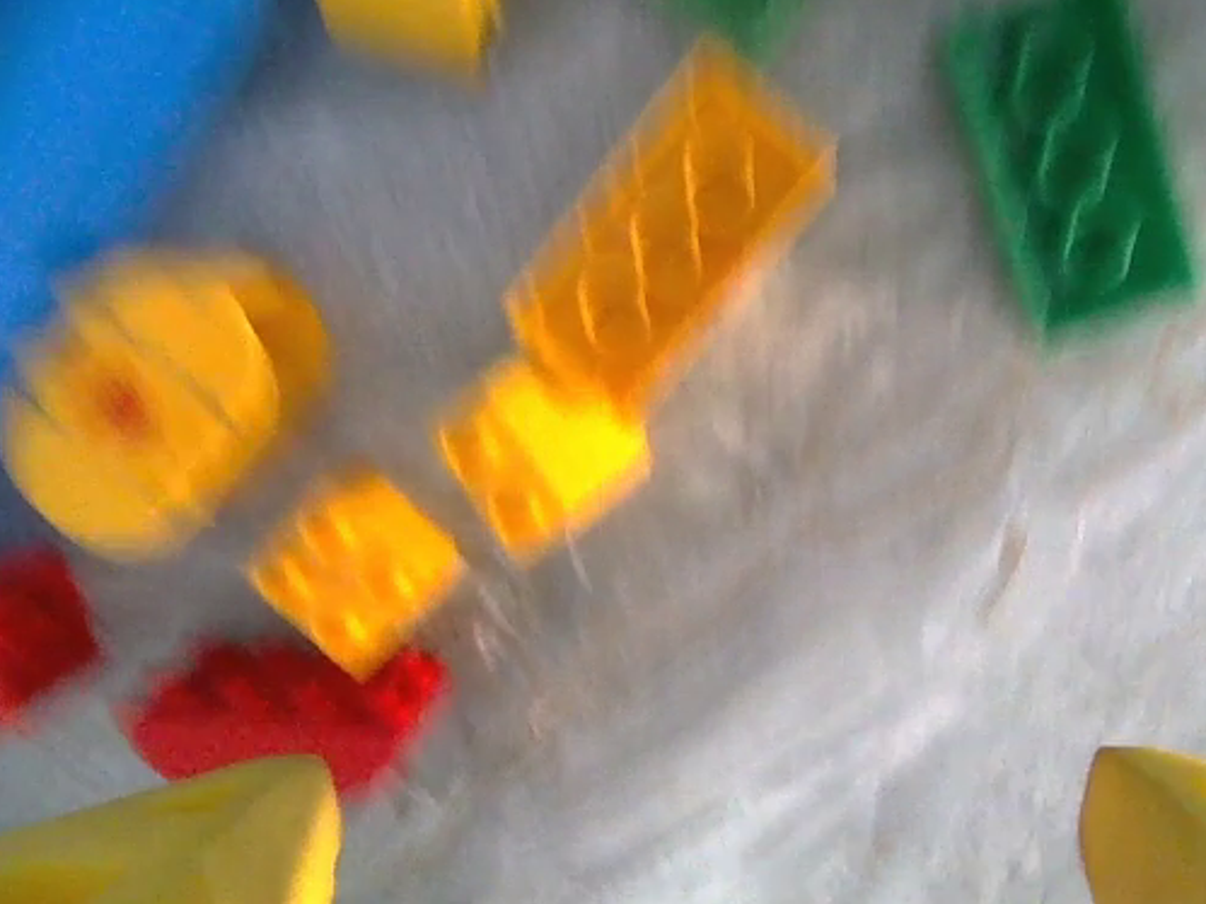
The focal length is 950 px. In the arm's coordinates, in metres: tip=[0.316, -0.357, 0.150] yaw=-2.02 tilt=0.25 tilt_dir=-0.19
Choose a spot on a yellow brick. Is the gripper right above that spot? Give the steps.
Yellow brick: at (358, 564)
Spot straight below the gripper: (739, 493)
Error right in the picture ≈ -0.082 m
Error up in the picture ≈ -0.012 m
Picture right, in the arm's axes = (cos(yaw), sin(yaw)) = (cos(-2.02), sin(-2.02)) = (-0.434, -0.901)
Picture up, in the arm's axes = (-sin(yaw), cos(yaw)) = (0.901, -0.434)
Move = error right × picture right + error up × picture up = -0.082 × (-0.434, -0.901) + (-0.012) × (0.901, -0.434) = (0.025, 0.079) m
Goal = tip + move = (0.316, -0.357) + (0.025, 0.079) = (0.341, -0.278) m
Distance to move = √(0.025² + 0.079²) = 0.083 m
Lined up (within 0.02 m)? 0.083 ≥ 0.02, so no
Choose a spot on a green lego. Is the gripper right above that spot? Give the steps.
Green lego: at (1047, 73)
Spot straight below the gripper: (739, 493)
Error right in the picture ≈ 0.055 m
Error up in the picture ≈ 0.086 m
Picture right, in the arm's axes = (cos(yaw), sin(yaw)) = (cos(-2.02), sin(-2.02)) = (-0.434, -0.901)
Picture up, in the arm's axes = (-sin(yaw), cos(yaw)) = (0.901, -0.434)
Move = error right × picture right + error up × picture up = 0.055 × (-0.434, -0.901) + 0.086 × (0.901, -0.434) = (0.054, -0.087) m
Goal = tip + move = (0.316, -0.357) + (0.054, -0.087) = (0.370, -0.444) m
Distance to move = √(0.054² + (-0.087)²) = 0.102 m
Lined up (within 0.02 m)? 0.102 ≥ 0.02, so no
